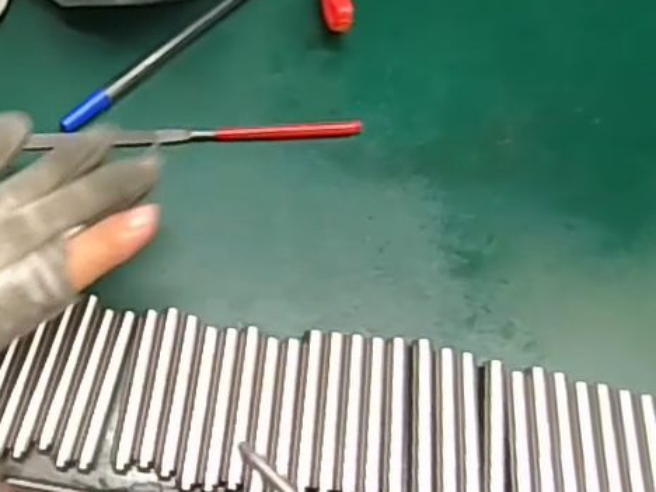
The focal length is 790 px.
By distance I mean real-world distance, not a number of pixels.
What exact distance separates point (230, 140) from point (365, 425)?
5.17 inches

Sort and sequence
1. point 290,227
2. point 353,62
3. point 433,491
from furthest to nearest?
point 353,62 → point 290,227 → point 433,491

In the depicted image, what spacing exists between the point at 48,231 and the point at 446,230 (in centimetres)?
16.6

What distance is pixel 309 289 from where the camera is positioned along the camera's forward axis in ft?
1.047

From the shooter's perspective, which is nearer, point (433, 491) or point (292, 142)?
point (433, 491)

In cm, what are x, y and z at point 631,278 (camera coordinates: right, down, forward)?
(12.2, 1.2, 34.5)

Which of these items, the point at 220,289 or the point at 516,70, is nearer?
the point at 220,289

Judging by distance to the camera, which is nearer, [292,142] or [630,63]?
[292,142]

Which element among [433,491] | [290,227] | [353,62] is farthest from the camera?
[353,62]

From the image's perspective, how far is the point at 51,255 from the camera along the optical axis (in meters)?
0.247

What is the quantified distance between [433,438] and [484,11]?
0.692 ft

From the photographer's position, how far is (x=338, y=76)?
368 millimetres

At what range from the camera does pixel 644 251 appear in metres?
0.352

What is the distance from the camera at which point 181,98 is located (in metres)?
0.350

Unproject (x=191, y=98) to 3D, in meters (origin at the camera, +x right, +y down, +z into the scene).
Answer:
(-0.062, -0.067, 0.352)

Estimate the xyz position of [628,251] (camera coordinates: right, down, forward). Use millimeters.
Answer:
(124, 1, 351)

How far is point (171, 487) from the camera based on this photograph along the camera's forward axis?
11.03 inches

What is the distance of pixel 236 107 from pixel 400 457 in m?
0.164

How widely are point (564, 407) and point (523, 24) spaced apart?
18.6 centimetres

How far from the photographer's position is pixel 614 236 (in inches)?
13.84

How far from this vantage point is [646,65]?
1.283 ft

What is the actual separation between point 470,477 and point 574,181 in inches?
5.48

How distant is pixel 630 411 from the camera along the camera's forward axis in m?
0.314
